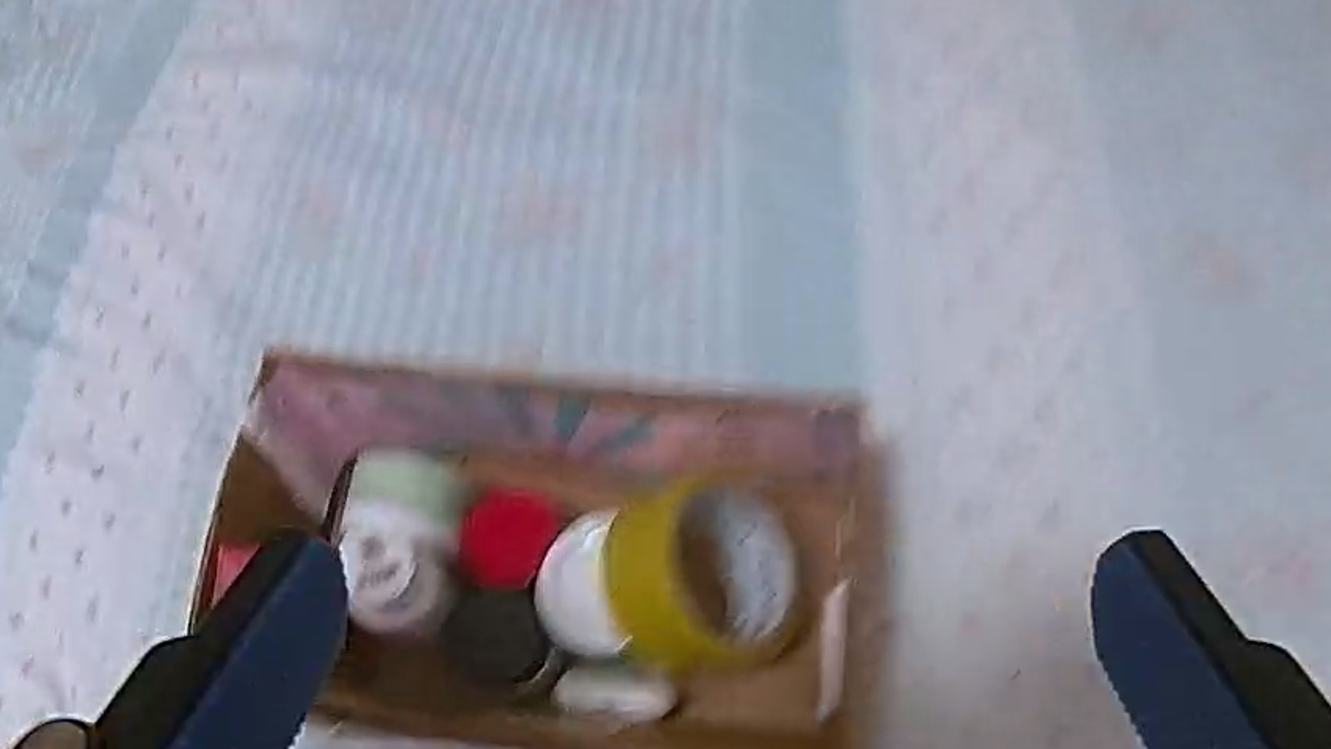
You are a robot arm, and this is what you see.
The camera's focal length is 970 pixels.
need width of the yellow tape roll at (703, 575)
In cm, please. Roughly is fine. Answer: Around 8 cm, I'd say.
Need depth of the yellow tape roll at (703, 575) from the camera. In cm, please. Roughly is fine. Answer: It's 41 cm away.
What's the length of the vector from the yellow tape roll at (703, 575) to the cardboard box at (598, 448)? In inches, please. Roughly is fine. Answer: That's roughly 4 in.
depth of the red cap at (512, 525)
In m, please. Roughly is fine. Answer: 0.45 m from the camera.
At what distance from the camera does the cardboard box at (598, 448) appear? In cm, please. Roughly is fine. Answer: About 47 cm.
